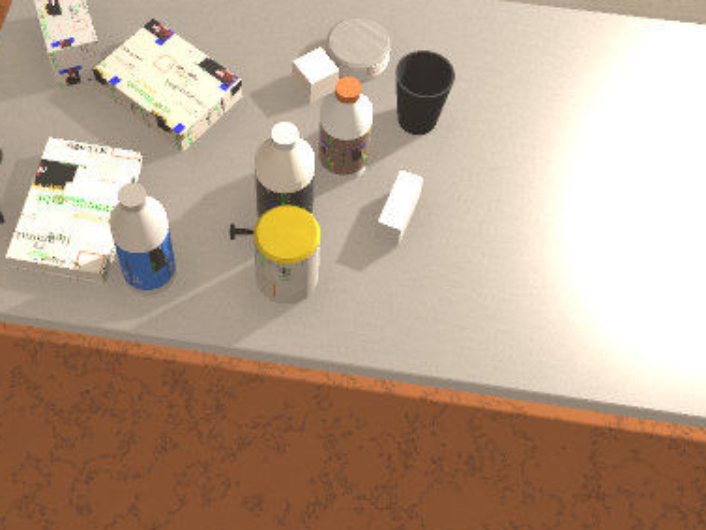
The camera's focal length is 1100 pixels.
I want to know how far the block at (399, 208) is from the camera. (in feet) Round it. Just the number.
4
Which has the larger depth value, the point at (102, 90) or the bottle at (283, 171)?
point at (102, 90)
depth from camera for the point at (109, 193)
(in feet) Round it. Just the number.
4
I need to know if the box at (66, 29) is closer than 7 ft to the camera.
yes
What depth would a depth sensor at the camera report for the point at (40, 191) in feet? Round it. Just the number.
4
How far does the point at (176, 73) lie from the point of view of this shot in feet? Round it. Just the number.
5
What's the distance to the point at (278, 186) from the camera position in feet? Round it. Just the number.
4
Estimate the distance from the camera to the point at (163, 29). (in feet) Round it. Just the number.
5
